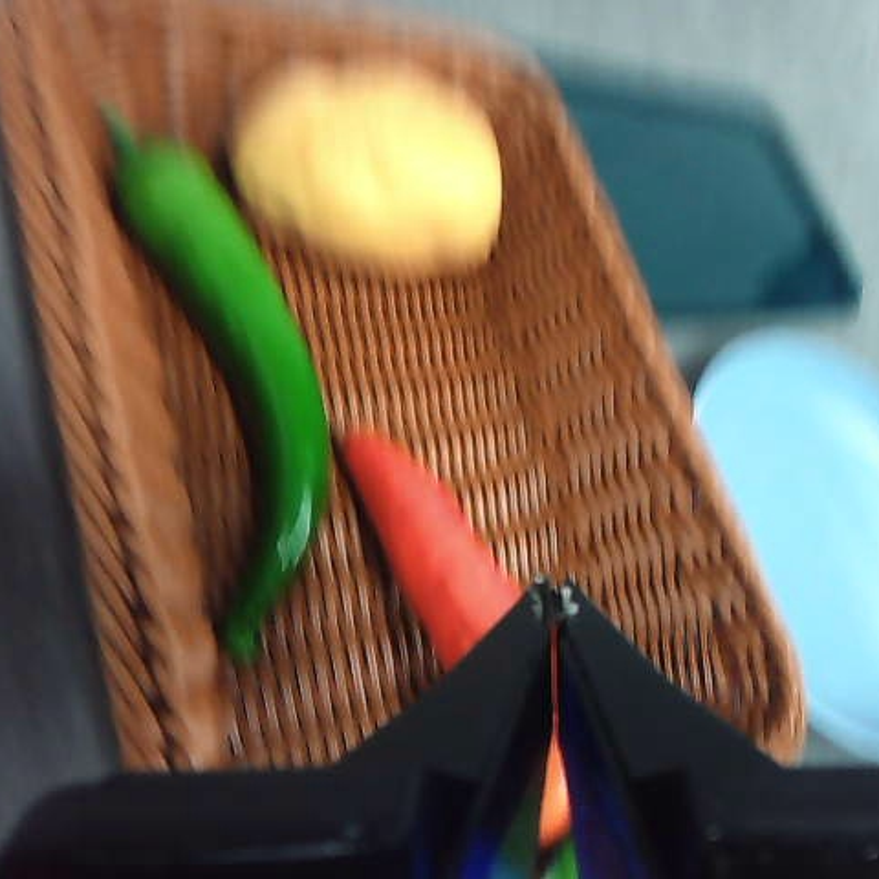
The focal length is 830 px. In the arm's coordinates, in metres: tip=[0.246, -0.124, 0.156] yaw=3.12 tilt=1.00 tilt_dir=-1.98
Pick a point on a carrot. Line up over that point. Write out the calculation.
Carrot: at (460, 594)
Spot straight below the gripper: (307, 757)
Offset right in the image ≈ 0.028 m
Offset up in the image ≈ 0.042 m
Image right, in the arm's axes = (cos(yaw), sin(yaw)) = (cos(3.12), sin(3.12)) = (-1.000, 0.022)
Image up, in the arm's axes = (-sin(yaw), cos(yaw)) = (-0.022, -1.000)
Move = offset right × image right + offset up × image up = 0.028 × (-1.000, 0.022) + 0.042 × (-0.022, -1.000) = (-0.029, -0.041) m
Target = tip + move = (0.246, -0.124) + (-0.029, -0.041) = (0.217, -0.165) m
Length of the move = √((-0.029)² + (-0.041)²) = 0.050 m
Lined up before moving (within 0.02 m)? 0.050 ≥ 0.02, so no
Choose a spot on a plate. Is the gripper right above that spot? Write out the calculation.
Plate: at (856, 511)
Spot straight below the gripper: (307, 757)
Offset right in the image ≈ 0.257 m
Offset up in the image ≈ 0.139 m
Image right, in the arm's axes = (cos(yaw), sin(yaw)) = (cos(3.12), sin(3.12)) = (-1.000, 0.022)
Image up, in the arm's axes = (-sin(yaw), cos(yaw)) = (-0.022, -1.000)
Move = offset right × image right + offset up × image up = 0.257 × (-1.000, 0.022) + 0.139 × (-0.022, -1.000) = (-0.260, -0.133) m
Target = tip + move = (0.246, -0.124) + (-0.260, -0.133) = (-0.014, -0.257) m
Length of the move = √((-0.260)² + (-0.133)²) = 0.292 m
Lined up (within 0.02 m)? 0.292 ≥ 0.02, so no
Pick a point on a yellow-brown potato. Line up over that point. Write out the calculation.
Yellow-brown potato: at (367, 156)
Spot straight below the gripper: (307, 757)
Offset right in the image ≈ -0.024 m (as if seen from straight overhead; perspective puts the point's pixel right of the landing spot)
Offset up in the image ≈ 0.172 m
Image right, in the arm's axes = (cos(yaw), sin(yaw)) = (cos(3.12), sin(3.12)) = (-1.000, 0.022)
Image up, in the arm's axes = (-sin(yaw), cos(yaw)) = (-0.022, -1.000)
Move = offset right × image right + offset up × image up = -0.024 × (-1.000, 0.022) + 0.172 × (-0.022, -1.000) = (0.020, -0.173) m
Target = tip + move = (0.246, -0.124) + (0.020, -0.173) = (0.266, -0.297) m
Length of the move = √(0.020² + (-0.173)²) = 0.174 m
Lined up before moving (within 0.02 m)? 0.174 ≥ 0.02, so no
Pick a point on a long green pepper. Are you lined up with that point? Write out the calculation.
Long green pepper: at (184, 218)
Spot straight below the gripper: (307, 757)
Offset right in the image ≈ -0.069 m
Offset up in the image ≈ 0.144 m
Image right, in the arm's axes = (cos(yaw), sin(yaw)) = (cos(3.12), sin(3.12)) = (-1.000, 0.022)
Image up, in the arm's axes = (-sin(yaw), cos(yaw)) = (-0.022, -1.000)
Move = offset right × image right + offset up × image up = -0.069 × (-1.000, 0.022) + 0.144 × (-0.022, -1.000) = (0.066, -0.146) m
Target = tip + move = (0.246, -0.124) + (0.066, -0.146) = (0.312, -0.270) m
Length of the move = √(0.066² + (-0.146)²) = 0.160 m
Lined up (within 0.02 m)? 0.160 ≥ 0.02, so no
